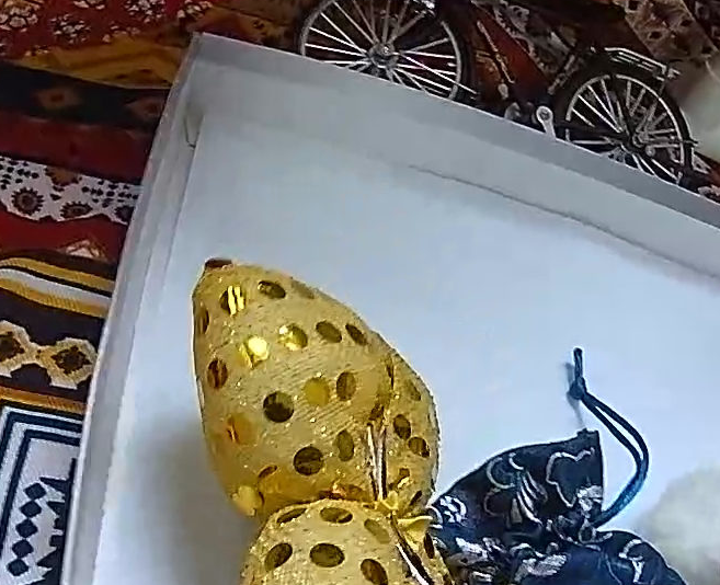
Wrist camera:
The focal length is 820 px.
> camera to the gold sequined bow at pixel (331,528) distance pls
13.5 centimetres
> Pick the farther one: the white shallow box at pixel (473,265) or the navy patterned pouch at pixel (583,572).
the white shallow box
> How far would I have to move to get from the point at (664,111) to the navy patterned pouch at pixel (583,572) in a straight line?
22.9 centimetres
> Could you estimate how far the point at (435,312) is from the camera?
24.9 centimetres
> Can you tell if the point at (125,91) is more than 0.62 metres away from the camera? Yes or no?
no
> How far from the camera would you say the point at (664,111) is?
33.8 centimetres
